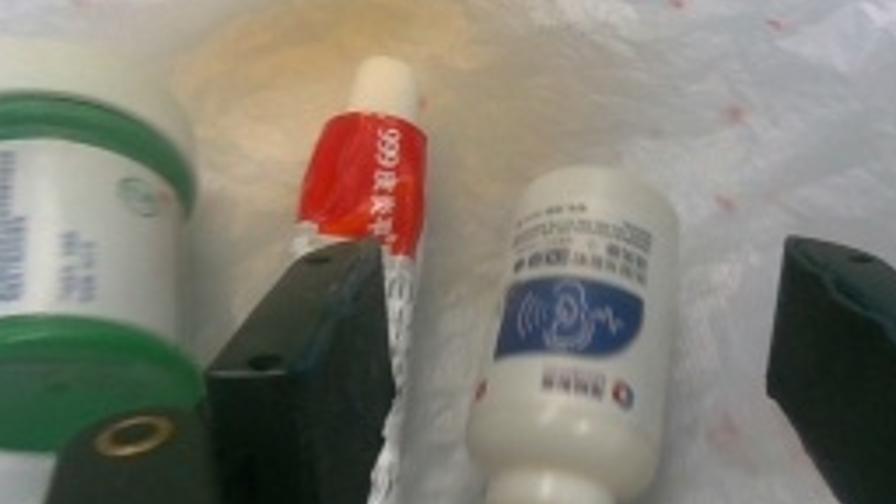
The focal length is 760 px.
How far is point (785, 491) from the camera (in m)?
0.137
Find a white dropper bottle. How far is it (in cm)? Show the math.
Pixel: (572, 393)
Opposite edges: (469, 425), (660, 446)
Size in the image = sqrt((660 - 469)**2 + (446 - 425)**2) = 192 px
True size ~ 2.9 cm
Depth = focal length * true size / size in the image = 760 * 2.9 / 192 = 11.5 cm
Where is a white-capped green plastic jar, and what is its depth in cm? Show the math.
Pixel: (54, 138)
Opposite edges: (43, 43), (43, 449)
Size in the image = 449 - 43 = 406 px
True size ~ 6.1 cm
Depth = focal length * true size / size in the image = 760 * 6.1 / 406 = 11.4 cm
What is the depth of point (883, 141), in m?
0.179
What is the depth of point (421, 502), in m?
0.128
